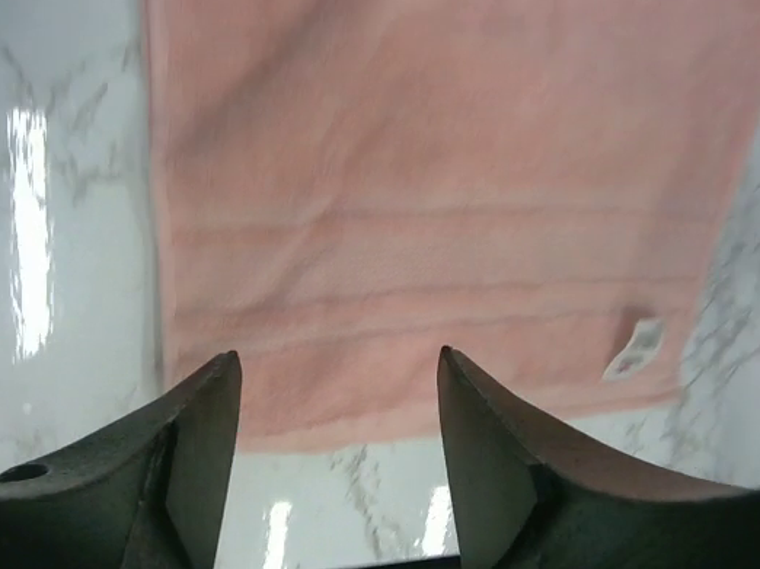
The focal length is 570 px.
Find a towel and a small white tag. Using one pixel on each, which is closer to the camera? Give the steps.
Towel: pixel (475, 147), depth ≈ 30.5 cm
Small white tag: pixel (644, 347), depth ≈ 38.7 cm
Compare the depths: 30.5 < 38.7
Answer: towel
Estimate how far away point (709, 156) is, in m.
0.357
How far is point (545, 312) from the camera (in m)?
0.353
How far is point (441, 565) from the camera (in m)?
0.390
